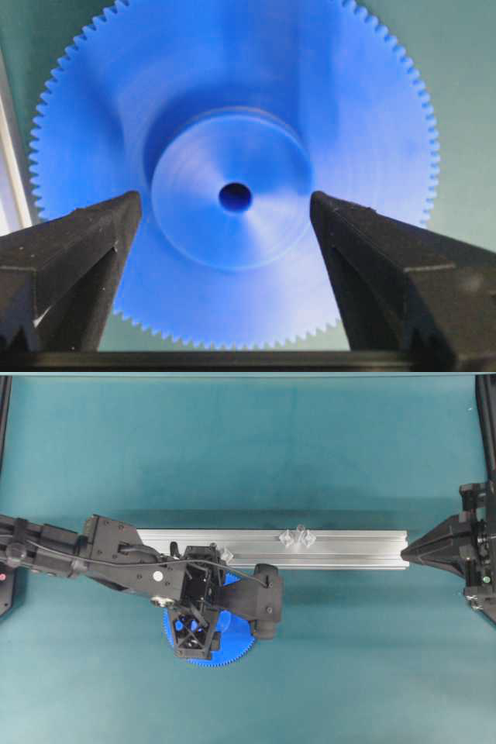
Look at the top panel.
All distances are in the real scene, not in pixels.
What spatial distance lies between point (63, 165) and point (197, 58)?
0.067 meters

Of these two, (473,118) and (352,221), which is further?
(473,118)

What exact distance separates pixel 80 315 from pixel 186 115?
8.6cm

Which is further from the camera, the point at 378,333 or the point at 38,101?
the point at 38,101

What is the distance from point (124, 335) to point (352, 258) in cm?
14.2

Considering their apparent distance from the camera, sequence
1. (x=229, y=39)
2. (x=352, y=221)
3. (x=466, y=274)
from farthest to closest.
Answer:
(x=229, y=39) > (x=352, y=221) > (x=466, y=274)

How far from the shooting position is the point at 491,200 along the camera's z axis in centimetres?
20.8

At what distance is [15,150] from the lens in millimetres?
190

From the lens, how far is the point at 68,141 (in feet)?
0.622

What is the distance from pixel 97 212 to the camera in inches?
5.39

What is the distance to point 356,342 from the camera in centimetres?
12.5

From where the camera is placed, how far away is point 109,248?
0.456 feet

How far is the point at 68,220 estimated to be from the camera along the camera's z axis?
13.0 cm

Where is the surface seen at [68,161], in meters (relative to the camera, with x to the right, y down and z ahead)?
(-0.067, -0.008, 0.192)

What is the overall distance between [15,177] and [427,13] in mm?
167

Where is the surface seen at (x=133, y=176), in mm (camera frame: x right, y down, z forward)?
(-42, -2, 195)

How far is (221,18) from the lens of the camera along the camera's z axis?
0.571 ft

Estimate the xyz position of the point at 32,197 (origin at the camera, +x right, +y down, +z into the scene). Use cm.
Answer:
(-8.3, 0.6, 19.8)

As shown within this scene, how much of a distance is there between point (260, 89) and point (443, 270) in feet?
0.358

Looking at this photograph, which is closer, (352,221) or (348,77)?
(352,221)

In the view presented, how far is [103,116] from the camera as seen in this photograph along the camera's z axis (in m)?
0.187

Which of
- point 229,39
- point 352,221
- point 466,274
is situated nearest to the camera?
point 466,274

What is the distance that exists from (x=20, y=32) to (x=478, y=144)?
0.596 ft
